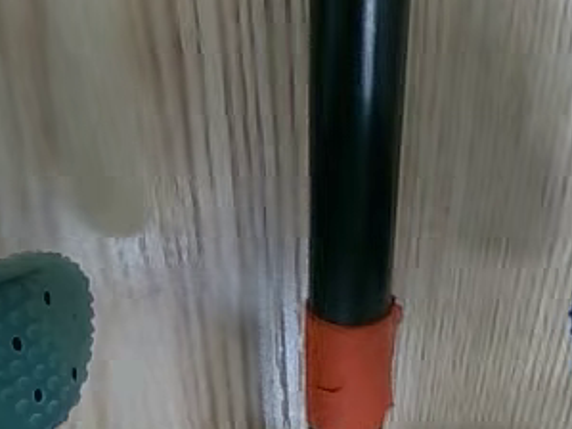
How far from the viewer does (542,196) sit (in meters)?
0.12

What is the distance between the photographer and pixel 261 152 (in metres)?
0.12

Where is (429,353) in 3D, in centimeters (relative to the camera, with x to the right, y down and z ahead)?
(2.7, 2.6, 13.7)

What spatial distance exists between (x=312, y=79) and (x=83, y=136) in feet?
0.15

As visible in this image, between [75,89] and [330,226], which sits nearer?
[330,226]

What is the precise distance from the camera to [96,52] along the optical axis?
0.11m

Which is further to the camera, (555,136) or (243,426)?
(243,426)

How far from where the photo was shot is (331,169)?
9.1 centimetres

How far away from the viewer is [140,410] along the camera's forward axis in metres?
0.15

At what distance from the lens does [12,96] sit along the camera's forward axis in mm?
118

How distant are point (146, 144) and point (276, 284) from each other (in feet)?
0.11

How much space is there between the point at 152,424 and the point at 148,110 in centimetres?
7.0

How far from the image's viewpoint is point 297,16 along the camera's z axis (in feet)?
0.35

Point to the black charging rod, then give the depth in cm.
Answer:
[354, 77], 8.5 cm

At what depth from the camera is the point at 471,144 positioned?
11.3 cm

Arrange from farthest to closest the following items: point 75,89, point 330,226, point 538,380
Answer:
point 538,380, point 75,89, point 330,226

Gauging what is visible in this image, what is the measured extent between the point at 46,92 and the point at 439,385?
0.09 m

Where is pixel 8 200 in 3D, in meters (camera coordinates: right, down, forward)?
(-0.044, -0.002, 0.129)
